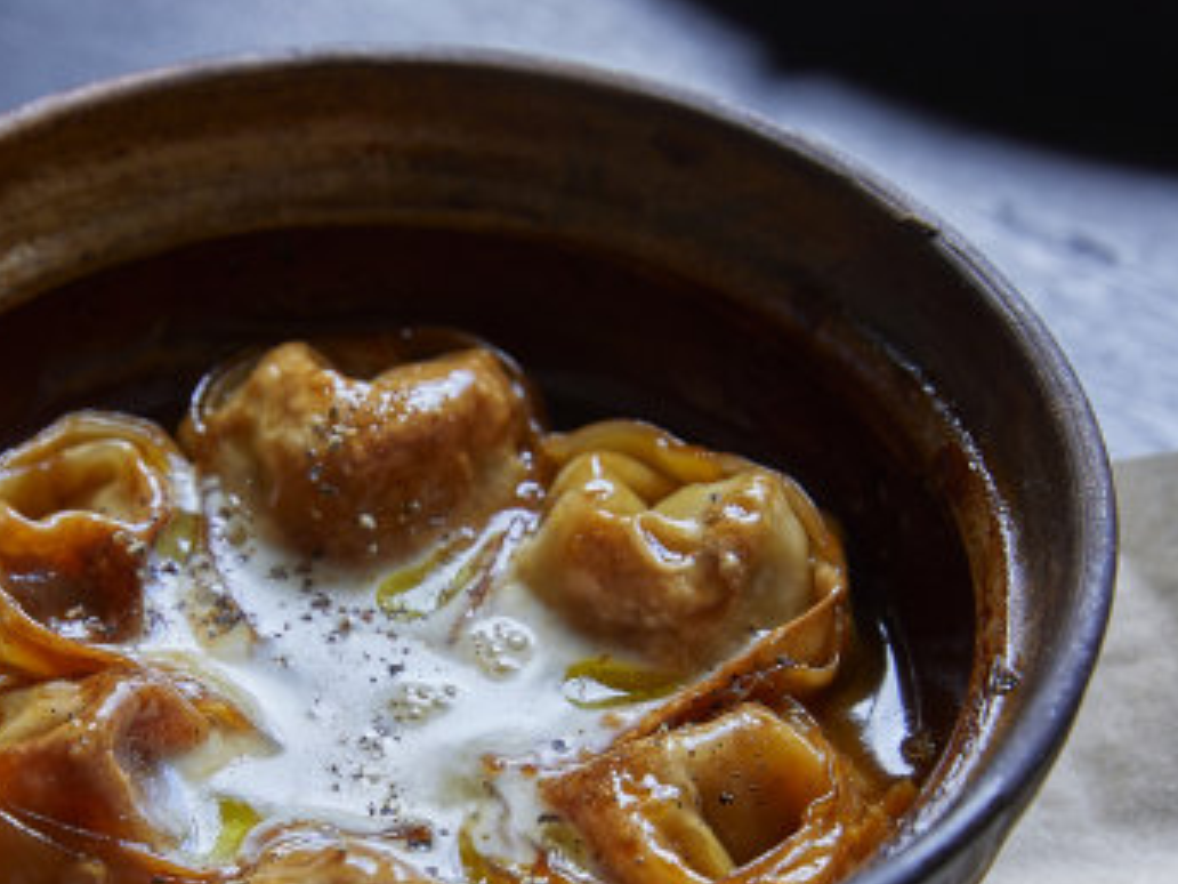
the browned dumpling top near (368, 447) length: 41 mm
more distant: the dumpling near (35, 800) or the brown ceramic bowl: the brown ceramic bowl
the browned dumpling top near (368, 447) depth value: 360 mm
